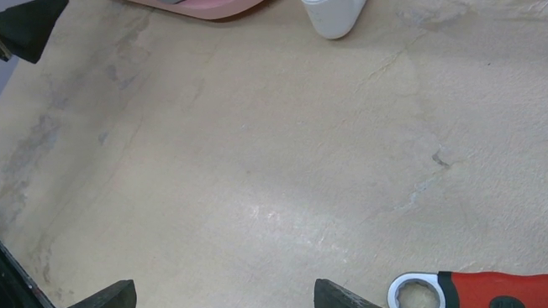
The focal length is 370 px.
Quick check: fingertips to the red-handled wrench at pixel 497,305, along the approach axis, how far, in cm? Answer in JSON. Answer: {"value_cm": 0.8}
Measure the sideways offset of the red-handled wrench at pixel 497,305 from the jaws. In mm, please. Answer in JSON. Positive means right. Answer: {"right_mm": 135}
